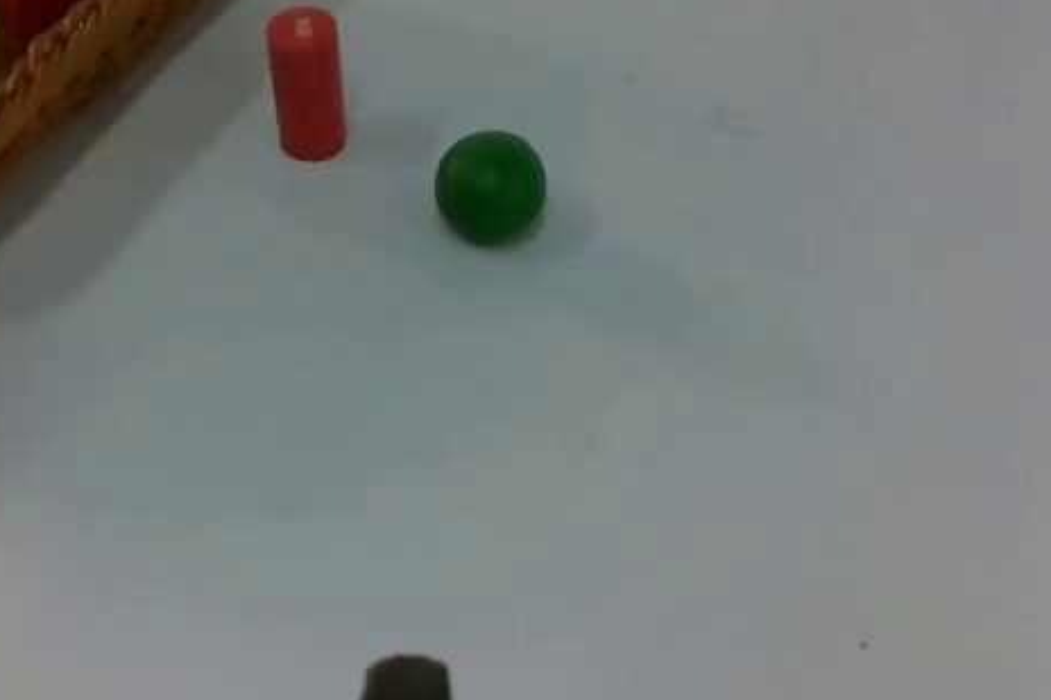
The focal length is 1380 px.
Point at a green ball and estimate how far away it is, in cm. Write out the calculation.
Position in the image: (490, 171)
Endpoints: (490, 132), (490, 243)
Span in pixels = 243 - 132 = 111 px
Actual span ~ 4.4 cm
Distance from the camera = focal length * actual span / span in pixels = 1380 * 4.4 / 111 = 54.7 cm
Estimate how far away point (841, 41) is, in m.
0.651
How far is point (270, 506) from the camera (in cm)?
48.2
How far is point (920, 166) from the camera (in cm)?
59.3
